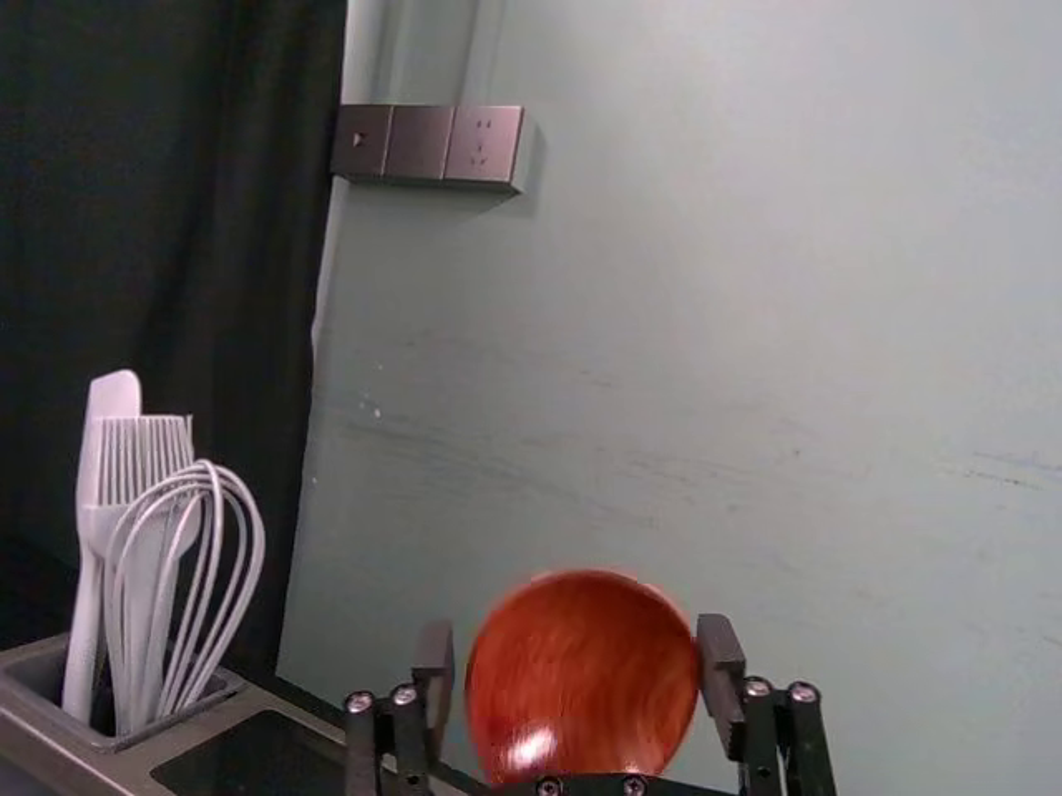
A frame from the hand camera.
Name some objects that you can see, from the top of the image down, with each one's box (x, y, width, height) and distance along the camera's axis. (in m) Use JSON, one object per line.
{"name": "black curtain", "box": [0, 0, 347, 673], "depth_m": 0.726}
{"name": "wall socket panel", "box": [332, 104, 204, 90], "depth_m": 0.727}
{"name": "white spatula", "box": [61, 370, 80, 353], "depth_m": 0.244}
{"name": "white whisk", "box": [103, 459, 163, 274], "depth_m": 0.224}
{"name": "gray utensil holder", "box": [0, 633, 246, 120], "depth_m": 0.220}

